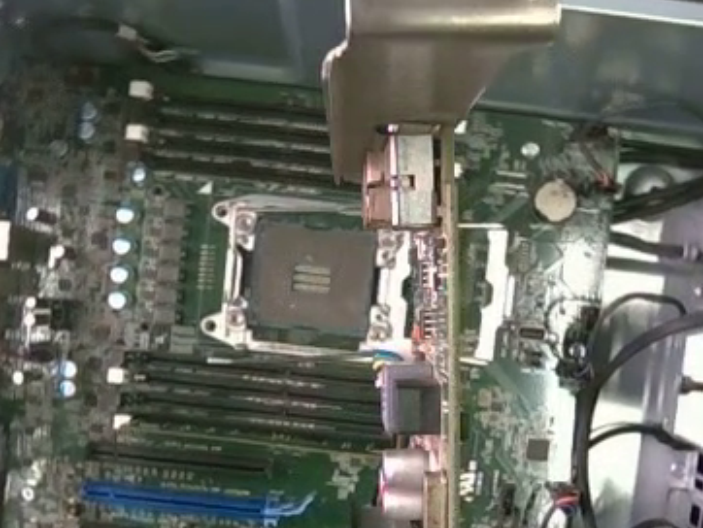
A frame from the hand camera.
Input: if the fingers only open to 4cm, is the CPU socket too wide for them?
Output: Yes
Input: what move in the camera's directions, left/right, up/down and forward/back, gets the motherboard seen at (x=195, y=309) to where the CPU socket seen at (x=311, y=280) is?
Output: 5.7cm right, 1.4cm up, 0.2cm back
